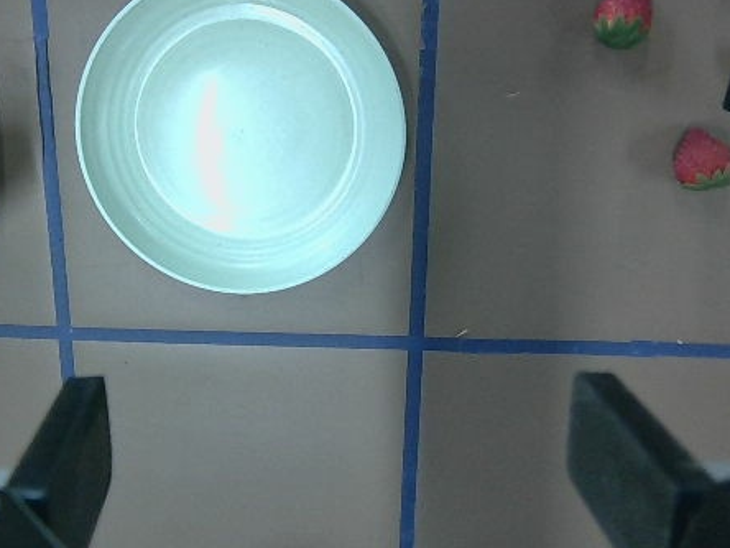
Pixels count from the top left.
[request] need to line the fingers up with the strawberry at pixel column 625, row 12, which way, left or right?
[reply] Right.
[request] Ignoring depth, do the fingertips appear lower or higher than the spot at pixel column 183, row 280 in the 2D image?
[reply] Lower.
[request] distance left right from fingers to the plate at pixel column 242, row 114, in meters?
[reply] 0.044 m left.
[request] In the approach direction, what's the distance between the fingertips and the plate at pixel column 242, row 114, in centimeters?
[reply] 32.6 cm.
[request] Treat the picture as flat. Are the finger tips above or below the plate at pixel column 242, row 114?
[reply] Below.
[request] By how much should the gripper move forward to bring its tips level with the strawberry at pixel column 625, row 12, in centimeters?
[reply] 29.5 cm.
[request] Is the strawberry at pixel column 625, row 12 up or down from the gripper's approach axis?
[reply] Up.
